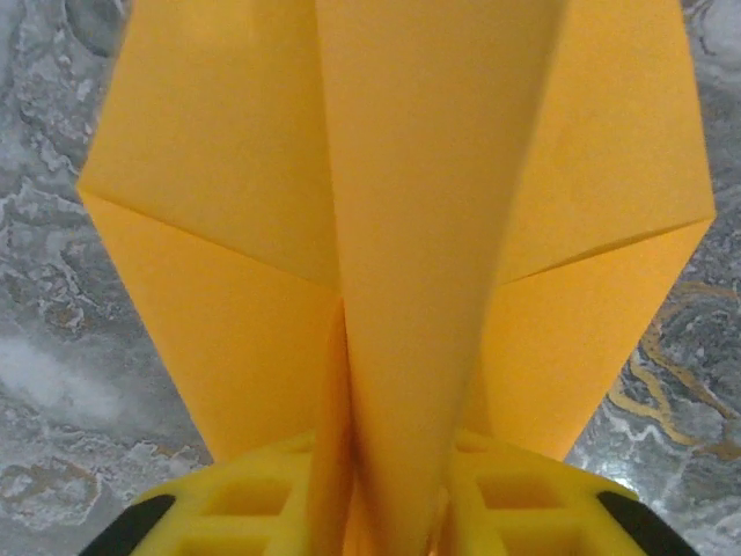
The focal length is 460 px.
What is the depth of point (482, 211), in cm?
8.1
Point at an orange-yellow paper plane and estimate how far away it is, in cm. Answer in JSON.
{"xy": [469, 180], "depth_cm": 7.9}
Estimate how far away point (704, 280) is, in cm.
8.6
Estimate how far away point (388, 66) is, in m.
0.072
